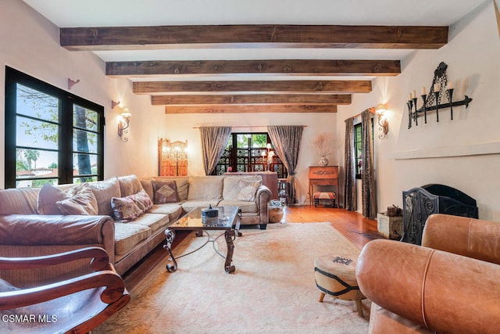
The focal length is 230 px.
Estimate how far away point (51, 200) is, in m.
2.00
